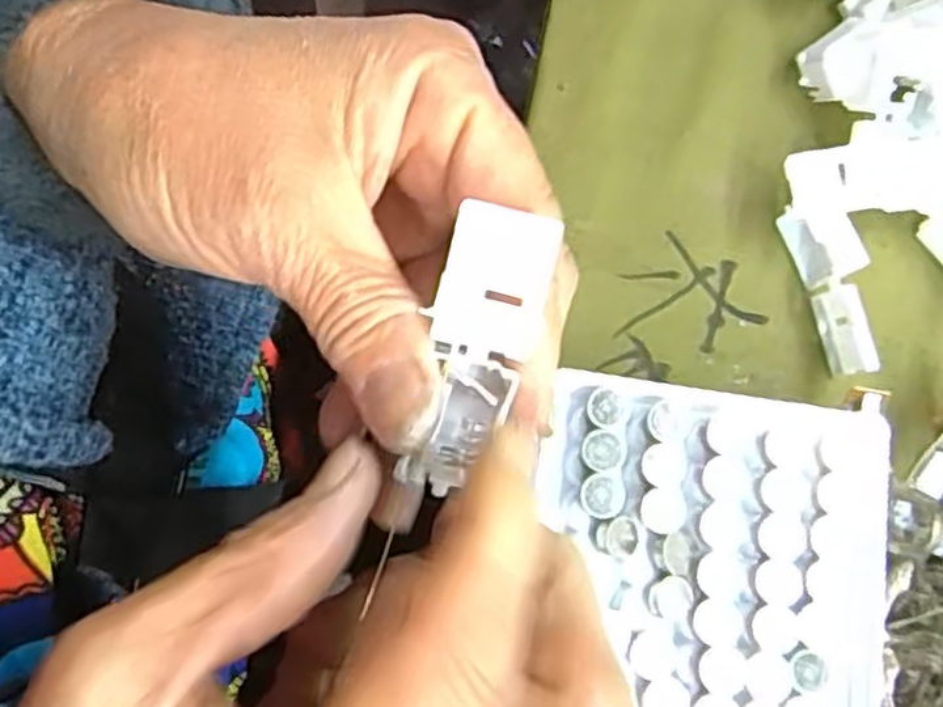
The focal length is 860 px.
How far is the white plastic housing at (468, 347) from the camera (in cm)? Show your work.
Edges: (529, 211), (432, 494)
Actual size ~ 5.8 cm
Apparent size = sqrt((529 - 432)**2 + (494 - 211)**2) = 299 px
Depth = focal length * actual size / apparent size = 860 * 5.8 / 299 = 16.7 cm
